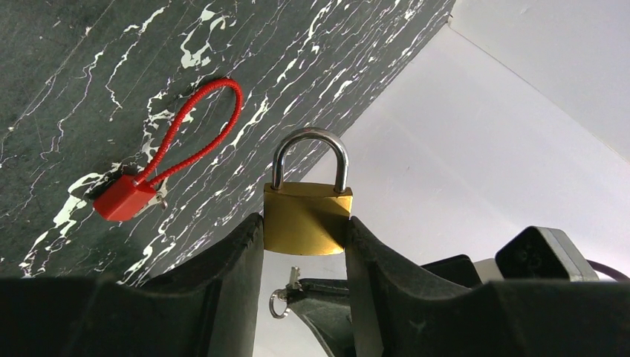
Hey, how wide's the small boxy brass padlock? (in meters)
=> 0.036
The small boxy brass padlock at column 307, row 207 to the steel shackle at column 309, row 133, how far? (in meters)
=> 0.031
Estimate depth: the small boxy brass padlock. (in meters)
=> 0.133
